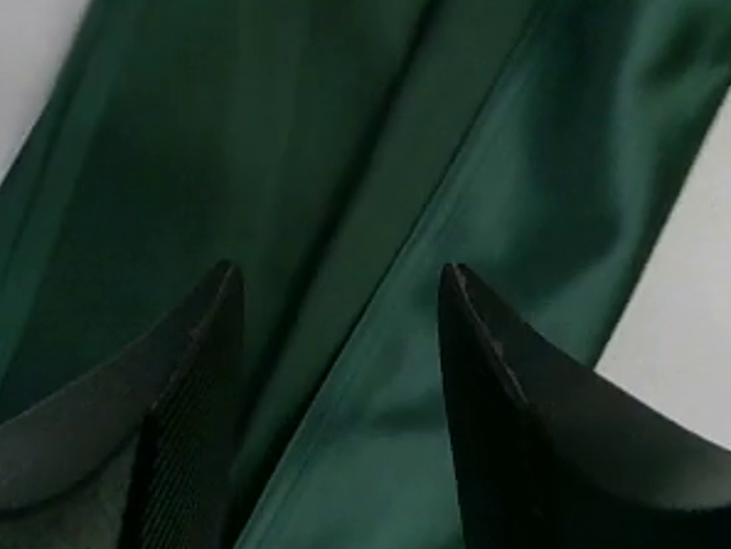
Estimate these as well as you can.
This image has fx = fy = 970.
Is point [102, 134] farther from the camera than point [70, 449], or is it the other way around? point [102, 134]
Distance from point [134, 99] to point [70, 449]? 18.7 cm
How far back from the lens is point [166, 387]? 9.6 cm
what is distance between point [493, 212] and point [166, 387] 19.0 cm
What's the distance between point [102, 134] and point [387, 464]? 12.0 cm
